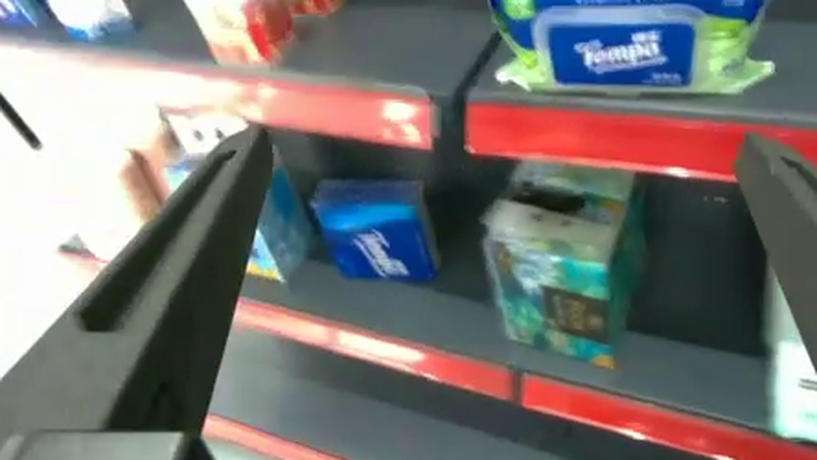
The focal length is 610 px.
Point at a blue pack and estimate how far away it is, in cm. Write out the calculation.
Pixel: (372, 214)
Endpoints: (322, 230), (431, 230)
Size in the image = 431 − 322 = 109 px
Physical size ≈ 14.0 cm
Depth = focal length × physical size / size in the image = 610 × 14.0 / 109 = 78.3 cm
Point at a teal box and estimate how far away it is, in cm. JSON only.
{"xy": [563, 240], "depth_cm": 58.5}
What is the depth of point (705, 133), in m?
0.395
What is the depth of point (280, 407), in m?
1.063
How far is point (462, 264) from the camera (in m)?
0.812
